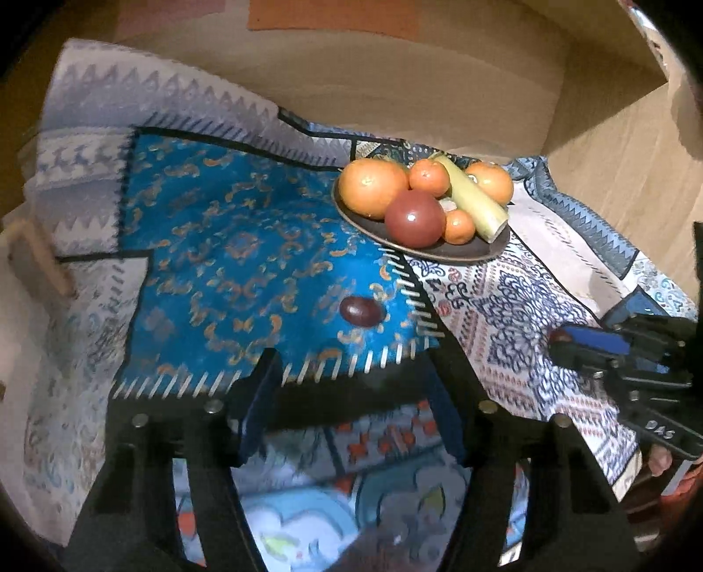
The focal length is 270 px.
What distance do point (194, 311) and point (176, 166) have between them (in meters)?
0.122

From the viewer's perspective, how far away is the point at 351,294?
197mm

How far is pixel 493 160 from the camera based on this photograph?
1.306 feet

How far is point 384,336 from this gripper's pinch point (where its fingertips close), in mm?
50

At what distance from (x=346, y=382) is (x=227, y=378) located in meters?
0.068

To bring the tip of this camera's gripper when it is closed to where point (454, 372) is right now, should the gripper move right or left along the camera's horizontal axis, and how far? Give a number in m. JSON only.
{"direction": "right", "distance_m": 0.039}

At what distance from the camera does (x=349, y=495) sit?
9.6 cm

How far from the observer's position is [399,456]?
0.374ft

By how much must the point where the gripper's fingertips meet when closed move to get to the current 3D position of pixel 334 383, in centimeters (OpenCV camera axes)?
(-0.9, 2.1, 1.5)

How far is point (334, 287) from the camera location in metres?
0.200

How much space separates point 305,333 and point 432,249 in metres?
0.130

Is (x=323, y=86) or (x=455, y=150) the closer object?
(x=323, y=86)

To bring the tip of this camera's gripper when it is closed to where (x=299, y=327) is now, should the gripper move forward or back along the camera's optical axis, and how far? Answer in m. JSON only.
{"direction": "forward", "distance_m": 0.042}

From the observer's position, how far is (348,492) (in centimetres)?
9.7

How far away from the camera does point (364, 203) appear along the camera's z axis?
22.5 centimetres

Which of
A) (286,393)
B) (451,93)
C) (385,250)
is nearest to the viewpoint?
(286,393)

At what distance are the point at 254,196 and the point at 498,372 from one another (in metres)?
0.259

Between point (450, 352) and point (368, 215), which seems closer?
point (450, 352)

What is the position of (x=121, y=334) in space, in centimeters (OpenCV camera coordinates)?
(-17.4, 3.8, 14.6)

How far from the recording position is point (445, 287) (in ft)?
0.693

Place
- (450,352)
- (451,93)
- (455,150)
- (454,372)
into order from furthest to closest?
(455,150), (451,93), (450,352), (454,372)

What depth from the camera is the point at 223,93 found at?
16.2 cm

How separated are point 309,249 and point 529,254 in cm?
24.2

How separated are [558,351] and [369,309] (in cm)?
13.0

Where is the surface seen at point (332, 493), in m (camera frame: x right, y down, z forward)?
(-0.008, 0.096, 0.096)

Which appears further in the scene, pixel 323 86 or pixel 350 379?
pixel 323 86

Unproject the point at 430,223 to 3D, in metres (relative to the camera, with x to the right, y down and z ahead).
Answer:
(0.062, -0.048, 0.203)
